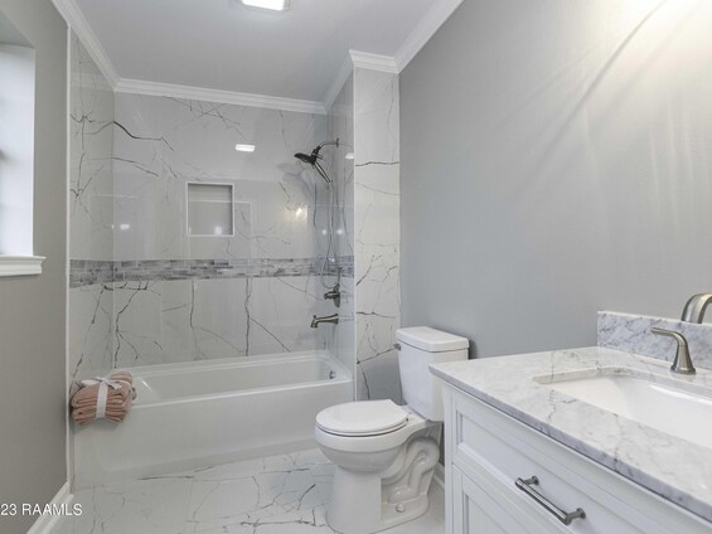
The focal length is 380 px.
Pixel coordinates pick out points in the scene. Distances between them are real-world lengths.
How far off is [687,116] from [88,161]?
2.82 meters

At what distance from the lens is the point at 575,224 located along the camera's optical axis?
1224 mm

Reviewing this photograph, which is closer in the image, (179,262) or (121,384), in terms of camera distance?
(121,384)

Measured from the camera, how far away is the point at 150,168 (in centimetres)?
293

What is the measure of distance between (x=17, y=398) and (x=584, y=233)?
2.17 meters

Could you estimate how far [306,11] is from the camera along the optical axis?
80.3 inches

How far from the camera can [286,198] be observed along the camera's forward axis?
3218 mm

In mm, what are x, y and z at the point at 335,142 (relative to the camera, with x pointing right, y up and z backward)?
(-149, 949, -2914)

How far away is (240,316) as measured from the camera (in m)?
3.10

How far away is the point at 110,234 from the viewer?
278 cm

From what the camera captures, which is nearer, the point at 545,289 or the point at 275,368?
the point at 545,289

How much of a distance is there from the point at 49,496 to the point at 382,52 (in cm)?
297

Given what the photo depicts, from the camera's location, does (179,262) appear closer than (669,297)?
No

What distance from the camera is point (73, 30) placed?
6.91 feet

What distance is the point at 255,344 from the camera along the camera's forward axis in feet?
10.3

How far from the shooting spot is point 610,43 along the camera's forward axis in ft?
3.61

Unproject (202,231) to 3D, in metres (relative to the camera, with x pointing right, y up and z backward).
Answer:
(-1.20, 0.28, -3.04)

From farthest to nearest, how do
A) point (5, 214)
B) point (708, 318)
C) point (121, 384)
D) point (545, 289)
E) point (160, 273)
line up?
point (160, 273) → point (121, 384) → point (5, 214) → point (545, 289) → point (708, 318)

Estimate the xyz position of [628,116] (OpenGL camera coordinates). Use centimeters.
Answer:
(78, 43, -105)

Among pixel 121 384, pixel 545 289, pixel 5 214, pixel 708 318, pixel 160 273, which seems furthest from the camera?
pixel 160 273

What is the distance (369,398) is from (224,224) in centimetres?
176

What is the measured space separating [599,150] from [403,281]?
4.87ft

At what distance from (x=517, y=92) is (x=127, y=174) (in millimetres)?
2709
